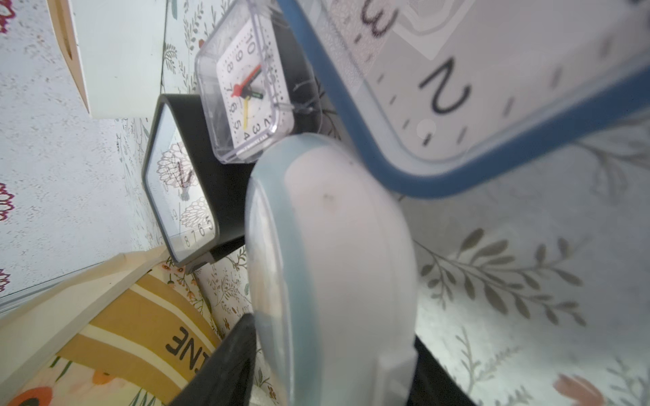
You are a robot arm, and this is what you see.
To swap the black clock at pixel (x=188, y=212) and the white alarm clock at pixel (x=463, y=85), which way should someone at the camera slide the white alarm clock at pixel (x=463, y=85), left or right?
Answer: left
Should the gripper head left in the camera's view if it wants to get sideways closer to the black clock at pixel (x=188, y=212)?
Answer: yes
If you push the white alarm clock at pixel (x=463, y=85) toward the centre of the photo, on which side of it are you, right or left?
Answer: right
